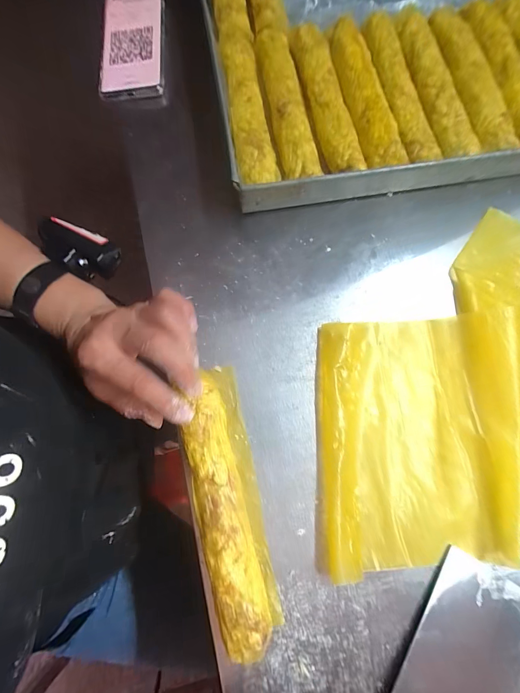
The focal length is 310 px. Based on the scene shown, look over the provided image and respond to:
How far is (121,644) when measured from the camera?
382 millimetres

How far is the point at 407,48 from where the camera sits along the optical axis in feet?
1.154

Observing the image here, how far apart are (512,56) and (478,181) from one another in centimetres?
13.1

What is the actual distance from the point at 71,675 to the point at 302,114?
1.466 meters

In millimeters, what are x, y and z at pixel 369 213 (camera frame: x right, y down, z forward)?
(126, -154, 357)

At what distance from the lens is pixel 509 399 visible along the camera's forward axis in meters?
0.265

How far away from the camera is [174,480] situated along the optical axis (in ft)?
2.715

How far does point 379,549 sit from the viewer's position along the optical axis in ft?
0.848

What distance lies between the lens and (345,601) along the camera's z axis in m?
0.251

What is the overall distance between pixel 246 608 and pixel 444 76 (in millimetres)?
534

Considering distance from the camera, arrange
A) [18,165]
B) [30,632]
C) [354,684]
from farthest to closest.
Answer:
[18,165] → [354,684] → [30,632]

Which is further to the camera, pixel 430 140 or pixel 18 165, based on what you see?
pixel 18 165

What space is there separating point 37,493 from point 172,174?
343mm

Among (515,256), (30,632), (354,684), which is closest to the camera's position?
(30,632)

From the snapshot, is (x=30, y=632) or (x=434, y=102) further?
(x=434, y=102)

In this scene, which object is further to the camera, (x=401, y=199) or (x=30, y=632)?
(x=401, y=199)

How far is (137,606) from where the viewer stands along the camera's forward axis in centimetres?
38.5

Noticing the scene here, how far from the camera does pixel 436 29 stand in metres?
0.359

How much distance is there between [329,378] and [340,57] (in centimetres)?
35.8

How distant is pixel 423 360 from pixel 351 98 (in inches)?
11.49

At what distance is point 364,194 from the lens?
32.9 cm

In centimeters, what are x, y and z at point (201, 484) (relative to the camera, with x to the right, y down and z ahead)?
(-4.6, 11.0, 24.6)

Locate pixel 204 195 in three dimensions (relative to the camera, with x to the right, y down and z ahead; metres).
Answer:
(-0.069, -0.188, 0.385)
